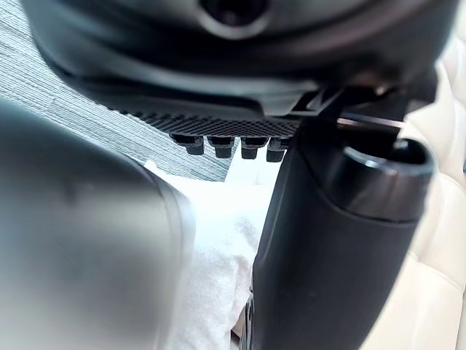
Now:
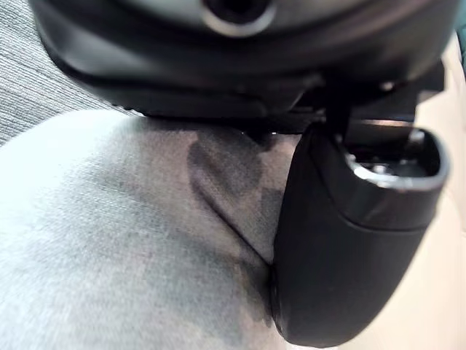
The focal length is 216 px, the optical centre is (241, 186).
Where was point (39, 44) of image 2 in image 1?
hidden
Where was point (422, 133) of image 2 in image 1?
on the gripper
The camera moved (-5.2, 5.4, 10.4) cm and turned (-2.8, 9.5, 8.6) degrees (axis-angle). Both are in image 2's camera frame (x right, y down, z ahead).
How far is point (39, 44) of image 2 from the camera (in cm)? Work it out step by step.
Match in image 1: hidden, so can't triangulate
Depth by eye ≈ 34.1 cm
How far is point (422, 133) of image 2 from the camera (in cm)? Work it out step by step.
Match in image 1: it moves with the camera, so can't triangulate
Depth by eye ≈ 5.3 cm
